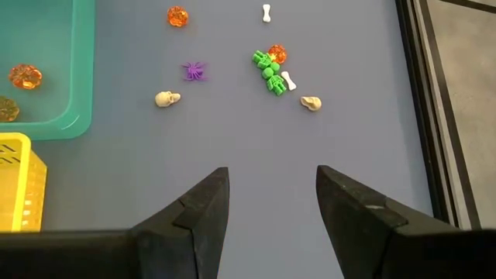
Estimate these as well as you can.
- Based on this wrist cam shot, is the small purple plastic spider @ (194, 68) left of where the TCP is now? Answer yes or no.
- yes
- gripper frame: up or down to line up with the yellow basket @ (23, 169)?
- For pointing at the yellow basket @ (23, 169), the required vertical shift in gripper coordinates is down.
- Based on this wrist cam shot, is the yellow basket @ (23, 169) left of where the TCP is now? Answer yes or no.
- yes
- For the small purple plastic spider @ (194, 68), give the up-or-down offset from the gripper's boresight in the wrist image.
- Aligning the fingers with the small purple plastic spider @ (194, 68), as seen in the wrist camera, takes a vertical move of 0.030 m up.
